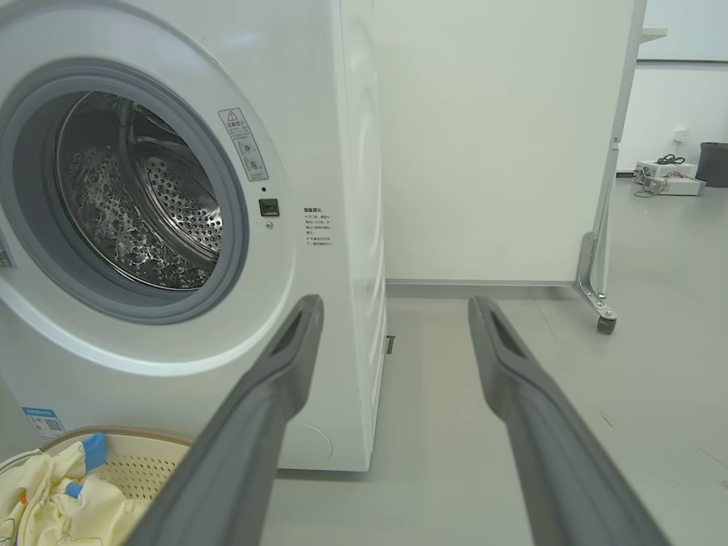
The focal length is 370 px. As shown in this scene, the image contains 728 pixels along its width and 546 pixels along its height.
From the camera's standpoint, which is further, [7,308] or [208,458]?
[7,308]

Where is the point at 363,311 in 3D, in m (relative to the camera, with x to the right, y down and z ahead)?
(-0.001, 0.054, 0.524)

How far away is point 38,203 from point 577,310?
4.094 feet

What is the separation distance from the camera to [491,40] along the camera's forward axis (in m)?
0.879

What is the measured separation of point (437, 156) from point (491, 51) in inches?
10.15

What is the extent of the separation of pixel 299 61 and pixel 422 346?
0.746 m

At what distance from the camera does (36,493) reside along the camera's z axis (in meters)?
0.449

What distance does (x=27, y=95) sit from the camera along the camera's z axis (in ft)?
1.441

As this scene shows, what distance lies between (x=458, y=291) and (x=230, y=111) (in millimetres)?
972

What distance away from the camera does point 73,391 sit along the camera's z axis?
579 millimetres

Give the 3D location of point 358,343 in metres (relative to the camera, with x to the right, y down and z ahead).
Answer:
(-0.008, 0.094, 0.498)

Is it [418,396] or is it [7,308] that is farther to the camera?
[418,396]

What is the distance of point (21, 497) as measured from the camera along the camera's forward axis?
442 mm

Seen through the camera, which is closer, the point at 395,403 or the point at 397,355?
the point at 395,403

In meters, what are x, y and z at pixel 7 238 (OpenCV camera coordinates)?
(-0.481, -0.046, 0.513)

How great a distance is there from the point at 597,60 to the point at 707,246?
1217mm

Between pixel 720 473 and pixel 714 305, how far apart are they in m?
0.738

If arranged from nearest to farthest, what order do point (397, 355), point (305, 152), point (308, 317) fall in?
point (308, 317), point (305, 152), point (397, 355)

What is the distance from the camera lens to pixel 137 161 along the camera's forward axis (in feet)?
2.519

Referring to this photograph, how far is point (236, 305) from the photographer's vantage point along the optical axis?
506 millimetres

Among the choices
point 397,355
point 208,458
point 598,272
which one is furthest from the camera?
point 598,272

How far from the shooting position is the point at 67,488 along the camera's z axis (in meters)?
0.471

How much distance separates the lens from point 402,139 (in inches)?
38.78
